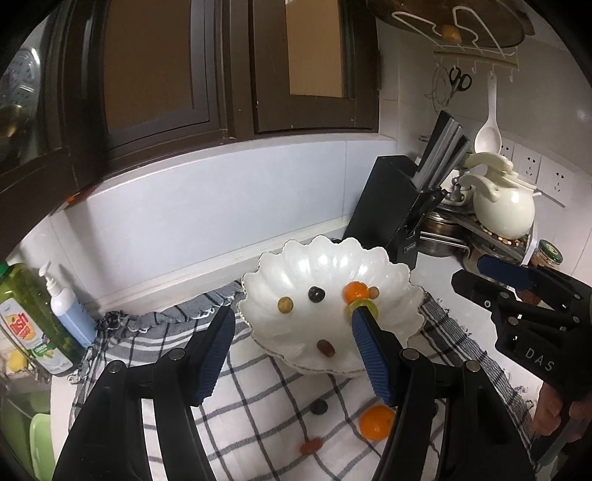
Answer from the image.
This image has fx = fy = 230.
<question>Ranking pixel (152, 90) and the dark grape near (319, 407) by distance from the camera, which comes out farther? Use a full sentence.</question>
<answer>Seen from the camera, of pixel (152, 90) and the dark grape near (319, 407) the further one is pixel (152, 90).</answer>
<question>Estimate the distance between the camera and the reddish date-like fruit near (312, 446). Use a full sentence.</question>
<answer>The reddish date-like fruit near (312, 446) has a depth from the camera of 7.5 inches.</answer>
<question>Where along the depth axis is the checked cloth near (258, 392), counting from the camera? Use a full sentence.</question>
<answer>In this image, the depth of the checked cloth near (258, 392) is roughly 10.4 inches.</answer>
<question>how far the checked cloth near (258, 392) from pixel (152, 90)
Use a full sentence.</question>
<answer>Pixel (152, 90) lies at a distance from the checked cloth near (258, 392) of about 22.8 inches.</answer>
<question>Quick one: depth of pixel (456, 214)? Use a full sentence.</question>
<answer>Pixel (456, 214) appears at a camera distance of 16.0 inches.</answer>
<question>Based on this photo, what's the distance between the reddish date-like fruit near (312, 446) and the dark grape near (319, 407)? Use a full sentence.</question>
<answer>Measured point to point, the reddish date-like fruit near (312, 446) and the dark grape near (319, 407) are 2.2 inches apart.</answer>
